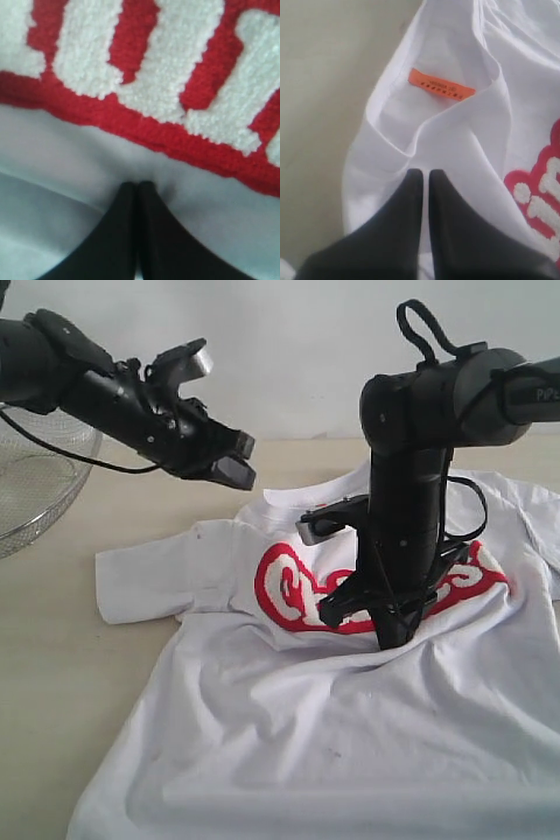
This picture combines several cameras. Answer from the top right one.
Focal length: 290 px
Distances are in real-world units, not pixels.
How far apart, point to point, are point (282, 188) and point (337, 64)? Tell me briefly.
It's about 9cm.
Please determine how far apart point (460, 255) and point (409, 82) are. Tell me briefly.
Estimated: 19cm.
How far back from the lens is point (409, 82)? Tell me briefly.
Close to 23cm.
Give the depth of point (282, 188) relative to the camera. Tell me briefly.
I'd estimate 19cm.
Which of these is closer to the viewer: point (460, 255) or point (337, 64)? Tell me briefly.
Point (460, 255) is nearer.
please estimate depth for point (444, 229)
Tell me briefly.
It's about 7cm away.
What depth would a depth sensor at the camera report for point (437, 220)? Tell me briefly.
About 7cm.
If I'm looking through this camera, how far away is point (284, 104)? Tell me briefly.
Looks like 20cm.
